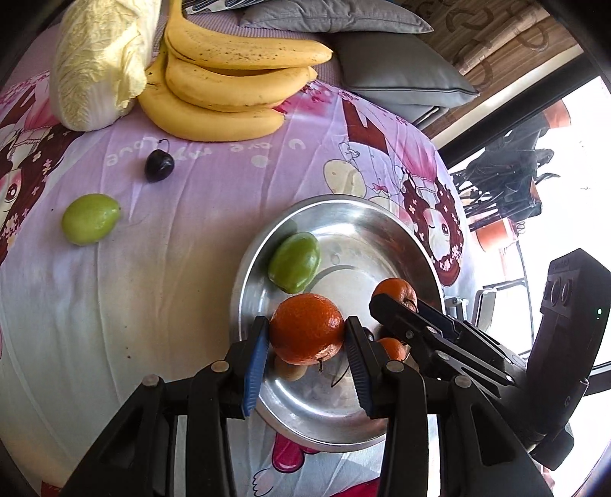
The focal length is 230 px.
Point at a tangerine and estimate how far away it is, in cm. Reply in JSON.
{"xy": [306, 325], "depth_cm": 10.9}
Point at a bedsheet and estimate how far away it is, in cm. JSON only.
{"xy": [147, 318], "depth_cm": 14.3}
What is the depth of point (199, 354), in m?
0.152
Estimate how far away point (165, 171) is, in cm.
16.5
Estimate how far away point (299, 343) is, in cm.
10.8
